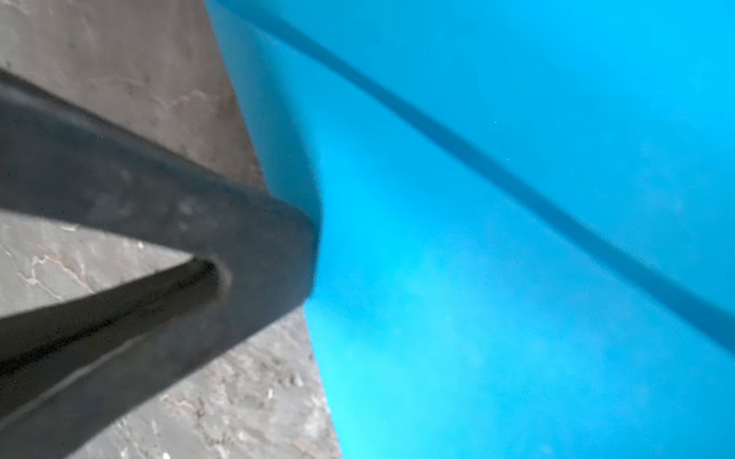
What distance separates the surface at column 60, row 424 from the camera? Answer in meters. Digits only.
0.068

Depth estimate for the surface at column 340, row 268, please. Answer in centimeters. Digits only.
8.5

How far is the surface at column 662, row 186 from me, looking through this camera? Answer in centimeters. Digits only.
5.7

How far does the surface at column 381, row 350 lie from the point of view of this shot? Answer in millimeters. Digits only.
81

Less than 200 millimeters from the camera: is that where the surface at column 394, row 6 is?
yes

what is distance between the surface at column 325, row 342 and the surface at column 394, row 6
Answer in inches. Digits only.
1.9

